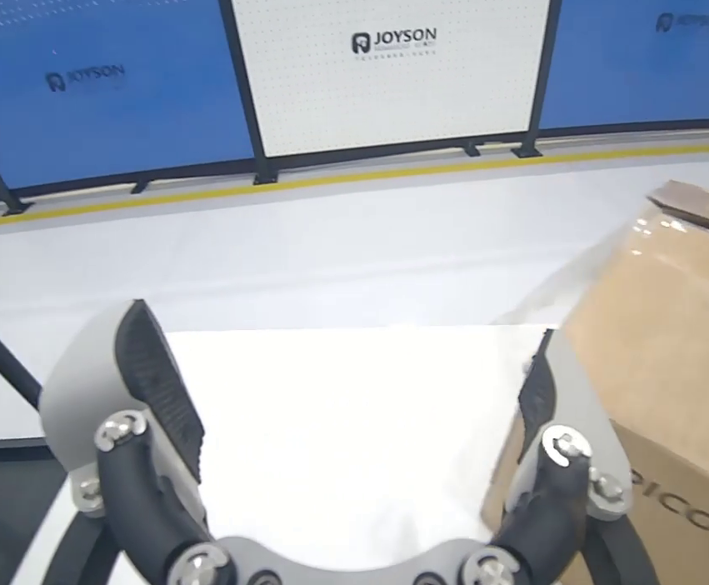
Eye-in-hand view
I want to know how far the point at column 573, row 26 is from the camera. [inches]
Estimated at 75.5 inches.
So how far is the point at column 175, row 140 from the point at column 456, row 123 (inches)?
roughly 57.8 inches
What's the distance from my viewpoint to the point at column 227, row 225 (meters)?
Close to 1.877 meters.
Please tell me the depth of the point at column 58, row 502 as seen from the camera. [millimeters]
Maybe 301 millimeters.
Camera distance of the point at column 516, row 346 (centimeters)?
About 39.5 centimeters from the camera.
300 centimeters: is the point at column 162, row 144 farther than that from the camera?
No.
